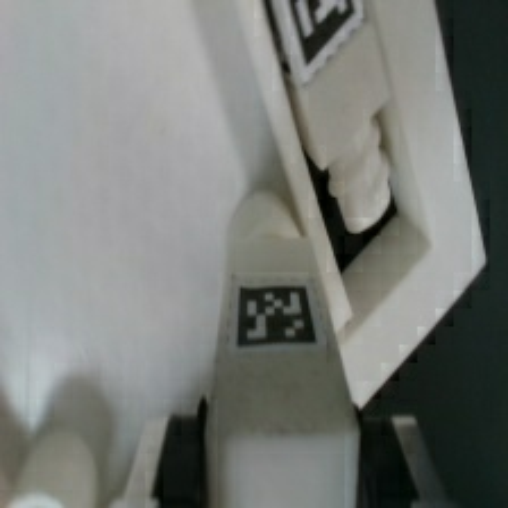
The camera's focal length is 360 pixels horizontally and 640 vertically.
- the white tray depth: 14.8 cm.
